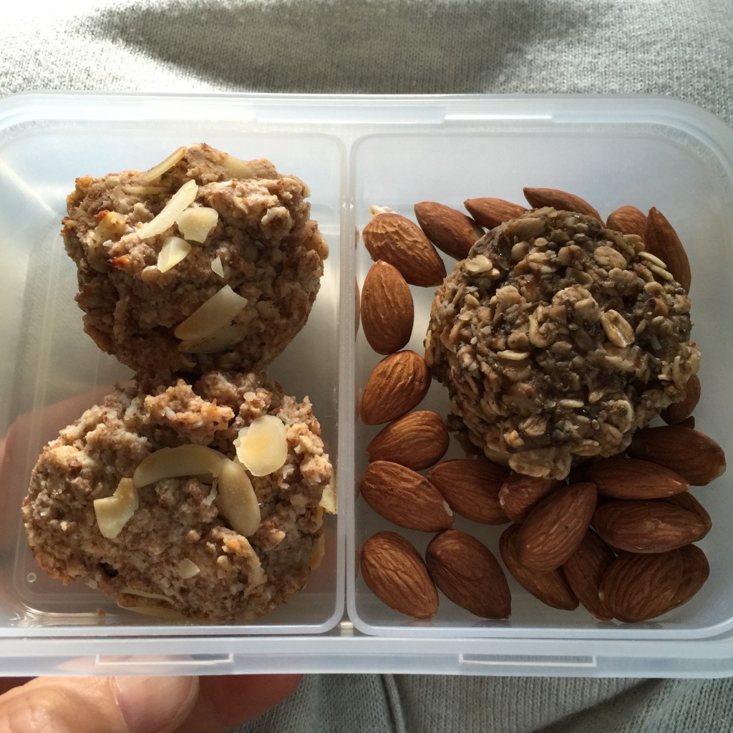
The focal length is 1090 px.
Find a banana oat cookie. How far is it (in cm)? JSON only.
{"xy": [185, 497], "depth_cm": 21.0}
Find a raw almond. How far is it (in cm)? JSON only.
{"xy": [647, 525], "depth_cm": 21.8}
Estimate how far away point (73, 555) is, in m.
0.21
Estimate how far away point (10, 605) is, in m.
0.23
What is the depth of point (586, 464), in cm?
22.7
